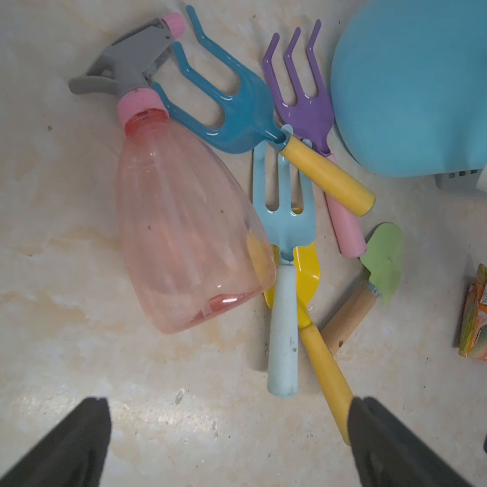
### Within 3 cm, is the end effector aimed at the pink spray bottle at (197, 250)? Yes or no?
yes

